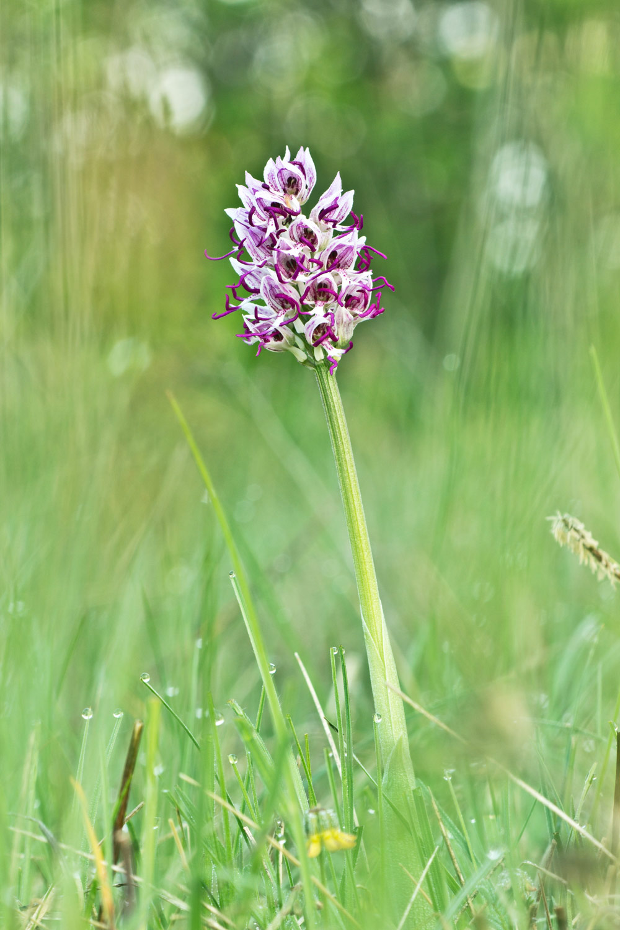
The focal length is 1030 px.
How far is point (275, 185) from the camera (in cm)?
25.8
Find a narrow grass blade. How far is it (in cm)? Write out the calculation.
Location: (221, 779)
Endpoints: (209, 692), (232, 865)
Span in the image = sqrt((232 - 209)**2 + (865 - 692)**2) = 175 px
Actual span ~ 3.9 cm
Depth = focal length * actual span / span in the image = 1030 * 3.9 / 175 = 23.0 cm
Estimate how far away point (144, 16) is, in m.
0.322
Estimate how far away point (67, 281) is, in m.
0.288
